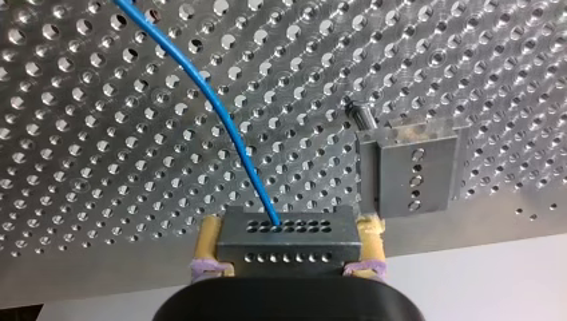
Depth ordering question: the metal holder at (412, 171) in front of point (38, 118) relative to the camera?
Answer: yes
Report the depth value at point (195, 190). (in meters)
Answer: ~0.313 m
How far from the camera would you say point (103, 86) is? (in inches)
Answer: ~10.1 in
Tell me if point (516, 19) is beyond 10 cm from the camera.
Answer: yes
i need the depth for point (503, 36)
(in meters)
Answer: ~0.256 m
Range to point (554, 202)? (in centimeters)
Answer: ~34.6 cm
